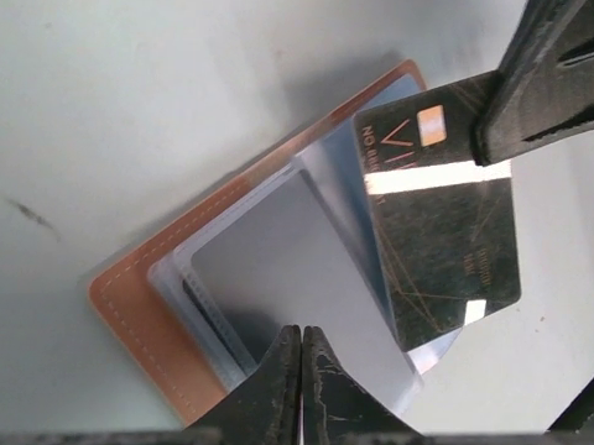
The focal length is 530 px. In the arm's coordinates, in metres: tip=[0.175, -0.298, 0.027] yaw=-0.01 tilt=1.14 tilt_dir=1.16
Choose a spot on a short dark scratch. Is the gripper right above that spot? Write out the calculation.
Short dark scratch: pixel (21, 207)
Where the gripper would land: (258, 339)
Error right in the picture ≈ -0.067 m
Error up in the picture ≈ 0.032 m
Picture right, in the arm's axes = (cos(yaw), sin(yaw)) = (cos(-0.01), sin(-0.01)) = (1.000, -0.010)
Picture up, in the arm's axes = (-sin(yaw), cos(yaw)) = (0.010, 1.000)
Move = error right * picture right + error up * picture up = -0.067 * (1.000, -0.010) + 0.032 * (0.010, 1.000) = (-0.067, 0.033) m
Goal = tip + move = (0.175, -0.298) + (-0.067, 0.033) = (0.108, -0.265) m
Distance to move = sqrt((-0.067)^2 + 0.033^2) = 0.075 m
Lined up (within 0.02 m)? 0.075 >= 0.02, so no
